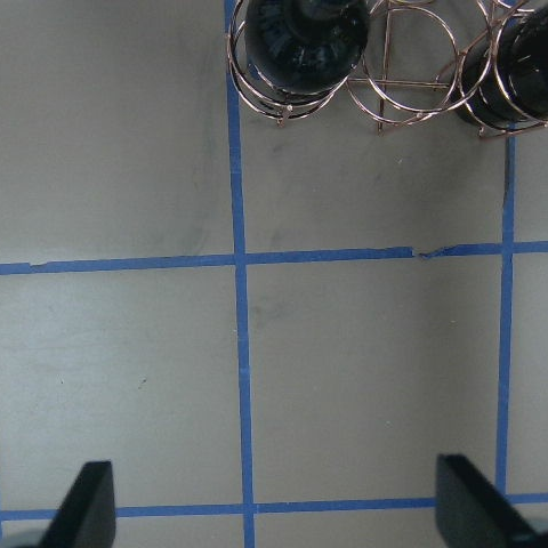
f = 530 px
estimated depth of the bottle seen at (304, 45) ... 11.2 in.
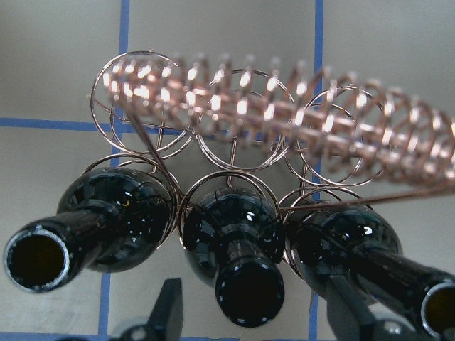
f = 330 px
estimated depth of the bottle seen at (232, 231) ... 8.0 in.
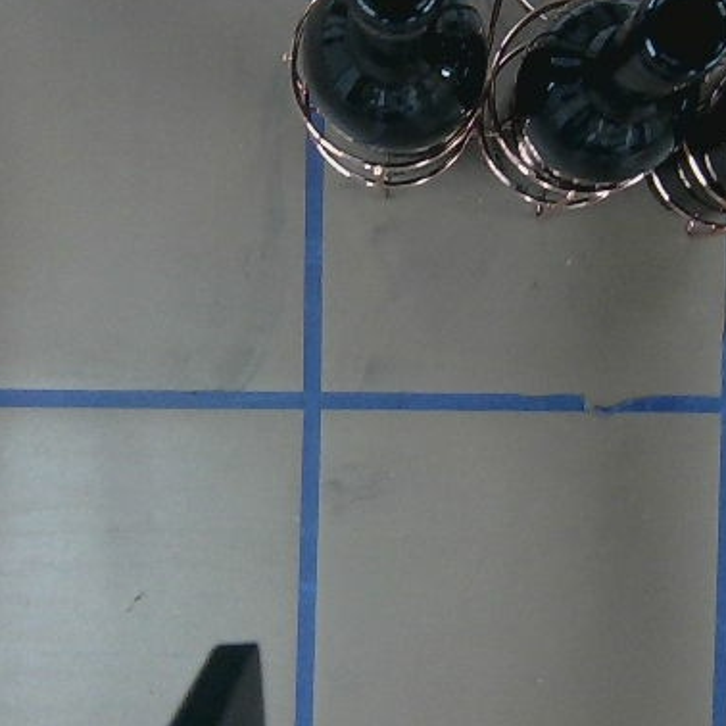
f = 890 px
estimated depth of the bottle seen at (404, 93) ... 12.8 in.
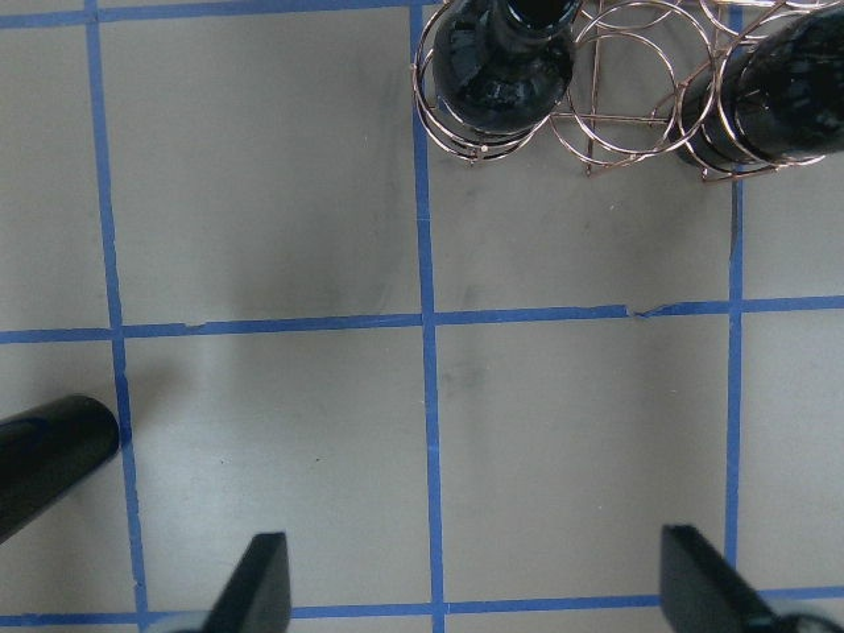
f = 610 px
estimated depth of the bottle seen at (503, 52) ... 10.3 in.
